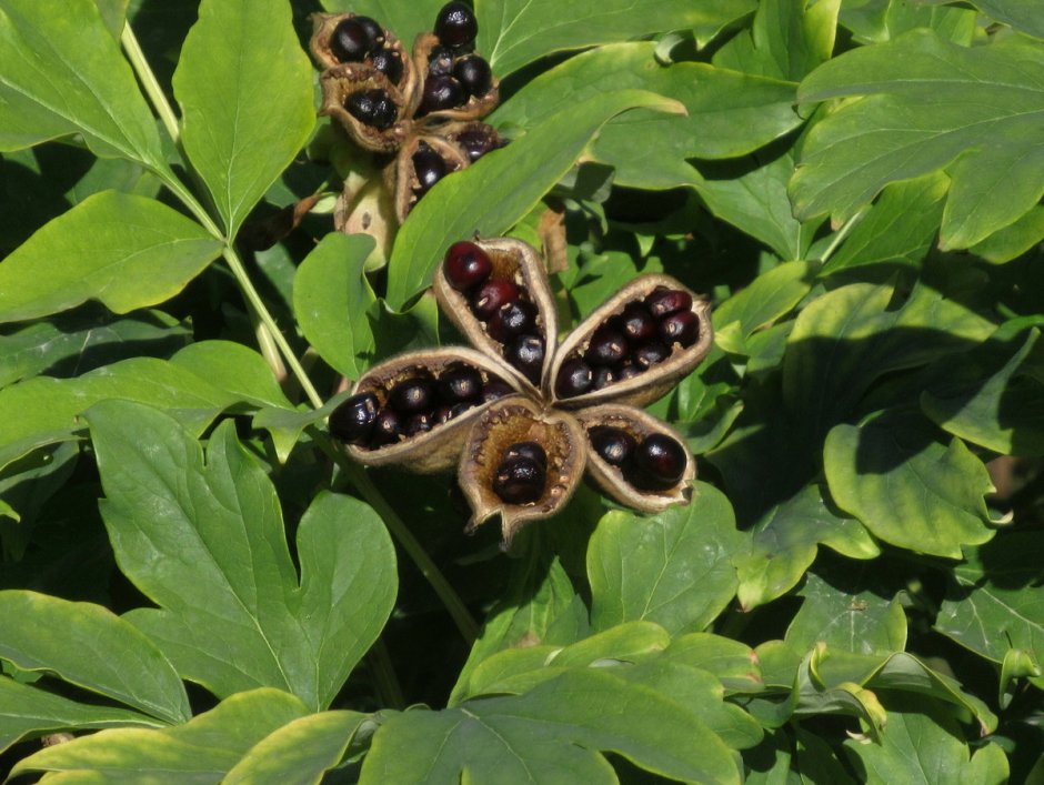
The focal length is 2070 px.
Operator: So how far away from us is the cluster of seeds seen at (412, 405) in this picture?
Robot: 504mm.
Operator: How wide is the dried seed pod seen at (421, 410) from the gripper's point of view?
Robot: 29mm.
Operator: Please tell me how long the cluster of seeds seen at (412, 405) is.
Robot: 44mm.
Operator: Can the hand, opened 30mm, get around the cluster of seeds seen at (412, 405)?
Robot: Yes.
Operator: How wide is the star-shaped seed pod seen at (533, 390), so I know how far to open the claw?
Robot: 94mm.
